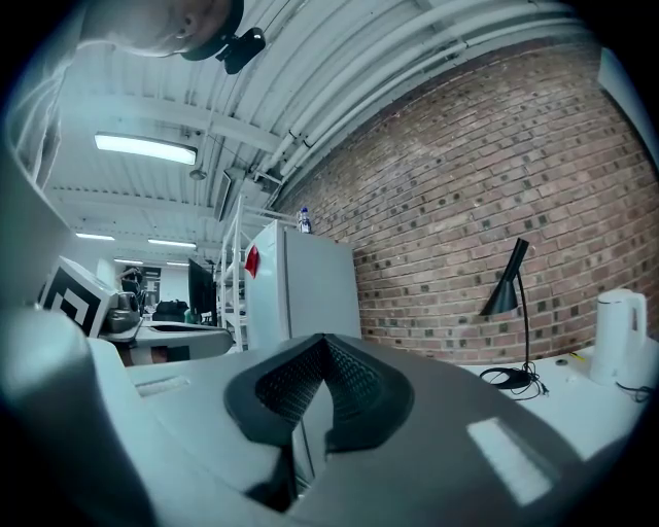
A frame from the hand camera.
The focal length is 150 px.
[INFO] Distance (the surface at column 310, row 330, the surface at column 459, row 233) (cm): 82.6
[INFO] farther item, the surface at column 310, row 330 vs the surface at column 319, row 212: surface at column 319, row 212
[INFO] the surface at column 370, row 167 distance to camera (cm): 101.2
